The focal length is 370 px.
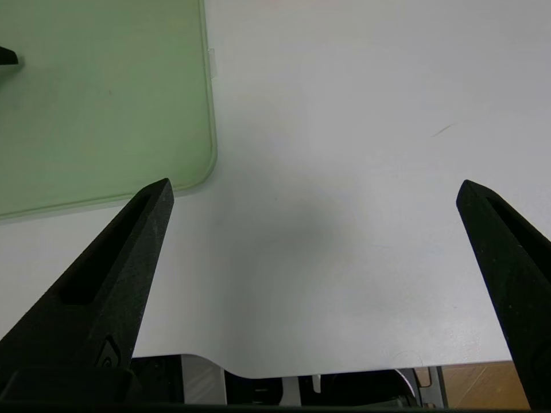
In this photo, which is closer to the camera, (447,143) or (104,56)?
(447,143)

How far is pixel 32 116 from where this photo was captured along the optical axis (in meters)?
0.390

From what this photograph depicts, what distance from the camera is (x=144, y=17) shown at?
38.0 centimetres

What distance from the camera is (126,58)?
37.8 cm

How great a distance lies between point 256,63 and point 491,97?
8.18 inches

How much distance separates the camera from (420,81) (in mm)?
321

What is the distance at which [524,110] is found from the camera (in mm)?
301

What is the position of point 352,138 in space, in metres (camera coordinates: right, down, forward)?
(0.067, -0.059, 0.325)

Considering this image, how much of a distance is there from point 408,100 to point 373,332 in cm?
19.9

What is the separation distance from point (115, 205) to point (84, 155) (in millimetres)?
63

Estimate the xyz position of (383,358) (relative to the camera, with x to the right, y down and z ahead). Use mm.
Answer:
(87, 123, 297)

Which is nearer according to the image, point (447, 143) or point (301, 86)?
point (447, 143)

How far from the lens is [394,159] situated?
31.6cm

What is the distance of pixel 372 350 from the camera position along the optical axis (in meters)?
0.300

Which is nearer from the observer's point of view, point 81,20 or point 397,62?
point 397,62

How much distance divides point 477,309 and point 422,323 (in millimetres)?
44

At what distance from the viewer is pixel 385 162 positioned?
317 mm

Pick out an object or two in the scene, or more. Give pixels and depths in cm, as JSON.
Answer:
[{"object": "tray", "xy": [84, 115], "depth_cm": 37.8}]
